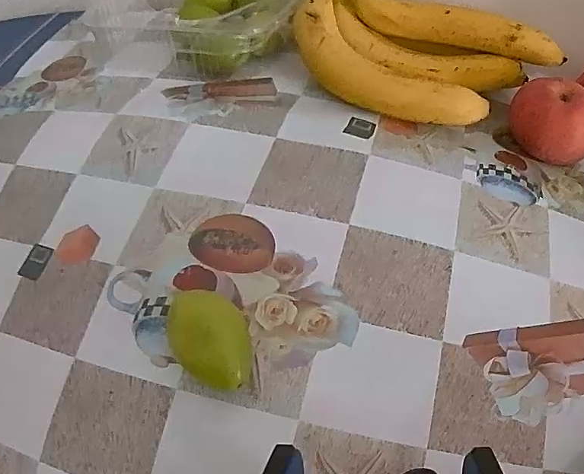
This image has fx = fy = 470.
Operator: Guess how far the spot near x=209, y=339 is from the lens. Report lengths in centimeters. Say it as you would aloud.
Robot: twenty-one centimetres
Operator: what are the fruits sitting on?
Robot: they're on a table covered with a printed, checked tablecloth.
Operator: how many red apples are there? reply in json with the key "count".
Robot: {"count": 1}
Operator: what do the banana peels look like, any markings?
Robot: yellow with small dark specks
